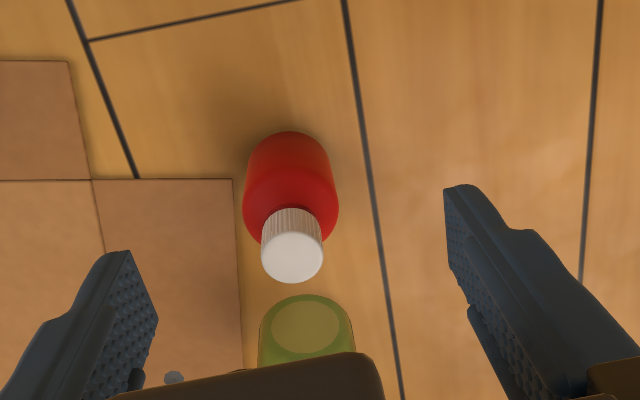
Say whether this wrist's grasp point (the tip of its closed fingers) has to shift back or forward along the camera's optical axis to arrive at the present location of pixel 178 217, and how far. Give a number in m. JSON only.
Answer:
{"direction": "forward", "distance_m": 0.069}

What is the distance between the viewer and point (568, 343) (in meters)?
0.09

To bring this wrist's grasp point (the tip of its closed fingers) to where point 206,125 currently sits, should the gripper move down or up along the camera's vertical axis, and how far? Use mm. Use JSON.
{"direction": "up", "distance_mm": 49}

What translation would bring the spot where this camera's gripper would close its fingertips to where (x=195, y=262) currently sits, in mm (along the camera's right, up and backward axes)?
(-51, -12, -81)

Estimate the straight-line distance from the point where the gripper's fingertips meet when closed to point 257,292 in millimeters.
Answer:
101

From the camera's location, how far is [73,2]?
0.19 metres

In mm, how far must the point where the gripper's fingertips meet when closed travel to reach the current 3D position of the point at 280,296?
102

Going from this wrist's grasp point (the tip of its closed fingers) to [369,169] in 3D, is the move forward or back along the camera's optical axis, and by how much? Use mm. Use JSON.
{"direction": "forward", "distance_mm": 68}

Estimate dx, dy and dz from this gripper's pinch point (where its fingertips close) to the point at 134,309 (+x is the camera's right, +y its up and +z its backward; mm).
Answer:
(-46, -14, 11)

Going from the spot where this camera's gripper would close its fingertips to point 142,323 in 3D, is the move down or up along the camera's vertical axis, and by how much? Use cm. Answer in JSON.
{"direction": "down", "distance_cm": 1.9}

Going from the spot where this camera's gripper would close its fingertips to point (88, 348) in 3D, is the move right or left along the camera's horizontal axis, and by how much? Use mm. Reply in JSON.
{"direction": "left", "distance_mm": 45}

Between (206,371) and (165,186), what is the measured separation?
110 mm

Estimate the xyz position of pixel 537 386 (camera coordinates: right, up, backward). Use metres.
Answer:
(0.042, -0.036, -0.098)

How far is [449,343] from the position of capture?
27.5cm

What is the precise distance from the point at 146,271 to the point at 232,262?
1.60 inches

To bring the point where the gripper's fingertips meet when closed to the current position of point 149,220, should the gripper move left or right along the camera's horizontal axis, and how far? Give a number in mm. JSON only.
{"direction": "left", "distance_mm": 69}

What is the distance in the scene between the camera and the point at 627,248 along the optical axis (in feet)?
0.83

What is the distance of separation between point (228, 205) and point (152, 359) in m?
0.10

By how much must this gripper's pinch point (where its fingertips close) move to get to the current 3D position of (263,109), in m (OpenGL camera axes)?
(-0.015, 0.055, -0.052)

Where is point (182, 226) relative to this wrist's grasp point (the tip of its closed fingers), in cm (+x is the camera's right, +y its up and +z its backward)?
(-5.4, 0.6, -7.1)
